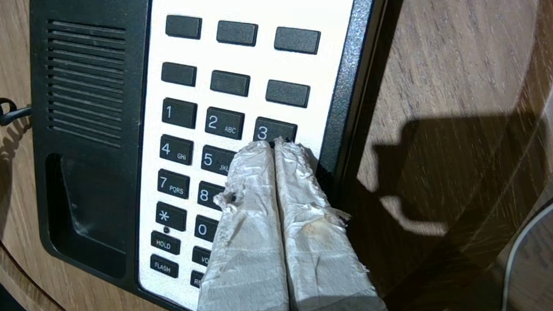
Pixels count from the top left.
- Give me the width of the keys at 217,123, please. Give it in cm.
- 1.0cm wide.
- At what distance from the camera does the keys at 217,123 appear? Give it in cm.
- I'd estimate 13.8cm.
